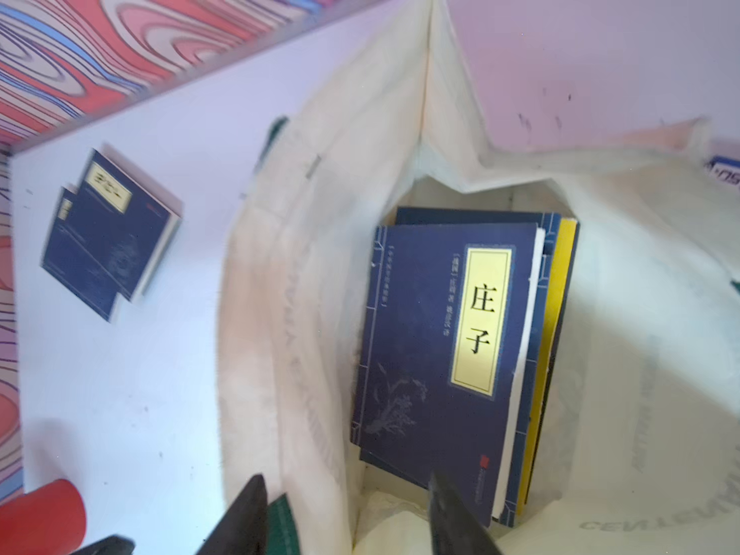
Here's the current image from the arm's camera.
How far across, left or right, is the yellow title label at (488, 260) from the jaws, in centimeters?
right: 9.5
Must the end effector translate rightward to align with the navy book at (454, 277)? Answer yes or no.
Yes
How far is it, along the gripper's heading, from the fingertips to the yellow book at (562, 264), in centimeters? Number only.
15.7
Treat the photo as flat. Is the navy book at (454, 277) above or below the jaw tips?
Above
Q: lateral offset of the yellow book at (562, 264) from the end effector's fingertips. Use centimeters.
right: 14.3
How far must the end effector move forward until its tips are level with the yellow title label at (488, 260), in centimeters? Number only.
16.5
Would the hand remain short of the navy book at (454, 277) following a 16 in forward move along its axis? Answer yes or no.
No
